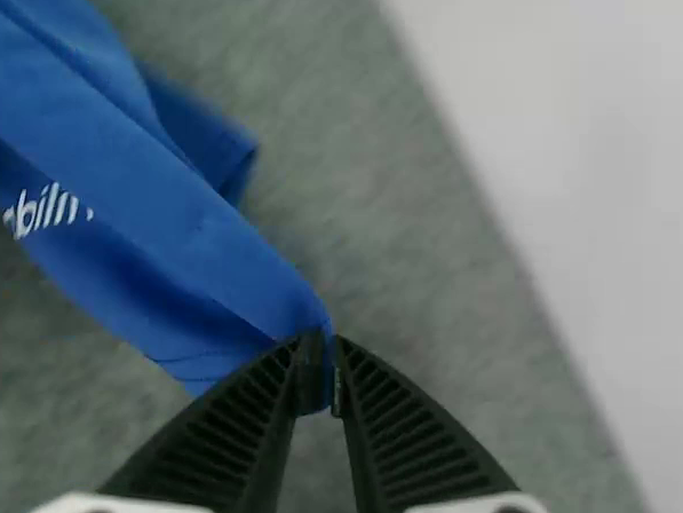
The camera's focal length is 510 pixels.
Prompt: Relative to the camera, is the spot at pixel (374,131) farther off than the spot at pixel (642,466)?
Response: no

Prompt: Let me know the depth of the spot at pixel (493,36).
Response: around 37.5 cm

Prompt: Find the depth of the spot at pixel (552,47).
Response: around 35.1 cm

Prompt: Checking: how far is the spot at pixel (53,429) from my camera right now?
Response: around 27.6 cm

